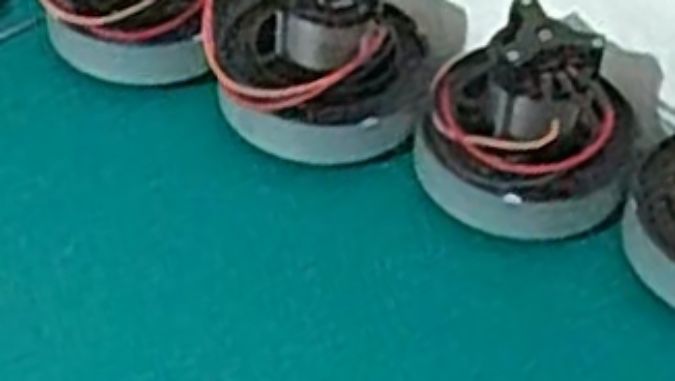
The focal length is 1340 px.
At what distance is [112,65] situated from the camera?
2.725 ft

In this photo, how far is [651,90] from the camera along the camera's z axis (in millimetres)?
804

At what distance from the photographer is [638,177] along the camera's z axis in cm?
78.1

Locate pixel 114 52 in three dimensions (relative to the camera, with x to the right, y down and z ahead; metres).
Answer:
(-0.137, -0.085, 0.830)

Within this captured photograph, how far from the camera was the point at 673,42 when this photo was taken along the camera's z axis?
782 millimetres

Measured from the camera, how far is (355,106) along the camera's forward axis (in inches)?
31.00

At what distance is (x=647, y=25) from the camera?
0.78 m

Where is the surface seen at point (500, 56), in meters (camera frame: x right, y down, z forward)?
(0.089, -0.073, 0.733)

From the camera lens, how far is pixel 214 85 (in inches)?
32.59

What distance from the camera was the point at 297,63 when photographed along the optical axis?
803 millimetres

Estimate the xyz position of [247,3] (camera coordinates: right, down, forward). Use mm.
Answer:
(-54, -112, 806)

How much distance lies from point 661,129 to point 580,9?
0.285ft

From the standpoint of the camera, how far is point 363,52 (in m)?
0.78
